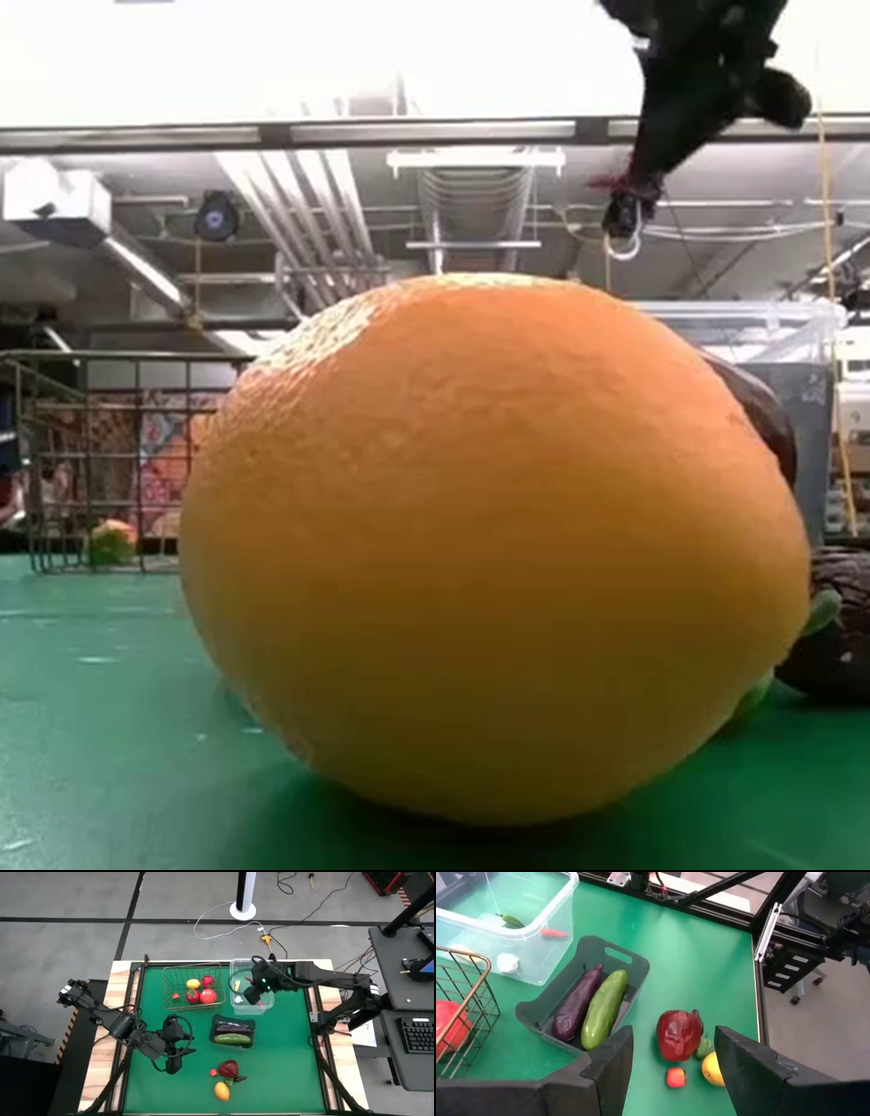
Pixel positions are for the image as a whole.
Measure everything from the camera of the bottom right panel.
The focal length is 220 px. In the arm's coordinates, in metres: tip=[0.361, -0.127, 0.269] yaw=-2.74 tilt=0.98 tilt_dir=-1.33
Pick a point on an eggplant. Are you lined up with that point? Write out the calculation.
Eggplant: pixel (577, 1000)
Spot straight below the gripper: (620, 1111)
Gap right in the image ≈ -0.089 m
Gap up in the image ≈ 0.158 m
Image right, in the arm's axes = (cos(yaw), sin(yaw)) = (cos(-2.74), sin(-2.74)) = (-0.920, -0.391)
Image up, in the arm's axes = (-sin(yaw), cos(yaw)) = (0.391, -0.920)
Move = gap right × image right + gap up × image up = -0.089 × (-0.920, -0.391) + 0.158 × (0.391, -0.920) = (0.144, -0.111) m
Target = tip + move = (0.361, -0.127) + (0.144, -0.111) = (0.505, -0.238) m
Length of the move = √(0.144² + (-0.111)²) = 0.182 m
Lined up (within 0.02 m)? 0.182 ≥ 0.02, so no
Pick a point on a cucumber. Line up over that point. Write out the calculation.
Cucumber: pixel (604, 1007)
Spot straight below the gripper: (620, 1111)
Gap right in the image ≈ -0.043 m
Gap up in the image ≈ 0.147 m
Image right, in the arm's axes = (cos(yaw), sin(yaw)) = (cos(-2.74), sin(-2.74)) = (-0.920, -0.391)
Image up, in the arm's axes = (-sin(yaw), cos(yaw)) = (0.391, -0.920)
Move = gap right × image right + gap up × image up = -0.043 × (-0.920, -0.391) + 0.147 × (0.391, -0.920) = (0.097, -0.118) m
Target = tip + move = (0.361, -0.127) + (0.097, -0.118) = (0.458, -0.245) m
Length of the move = √(0.097² + (-0.118)²) = 0.153 m
Lined up before the move (within 0.02 m)? 0.153 ≥ 0.02, so no
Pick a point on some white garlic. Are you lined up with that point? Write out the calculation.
White garlic: pixel (507, 961)
Spot straight below the gripper: (620, 1111)
Gap right in the image ≈ -0.208 m
Gap up in the image ≈ 0.206 m
Image right, in the arm's axes = (cos(yaw), sin(yaw)) = (cos(-2.74), sin(-2.74)) = (-0.920, -0.391)
Image up, in the arm's axes = (-sin(yaw), cos(yaw)) = (0.391, -0.920)
Move = gap right × image right + gap up × image up = -0.208 × (-0.920, -0.391) + 0.206 × (0.391, -0.920) = (0.272, -0.108) m
Target = tip + move = (0.361, -0.127) + (0.272, -0.108) = (0.633, -0.235) m
Length of the move = √(0.272² + (-0.108)²) = 0.293 m
Lined up (within 0.02 m)? 0.293 ≥ 0.02, so no
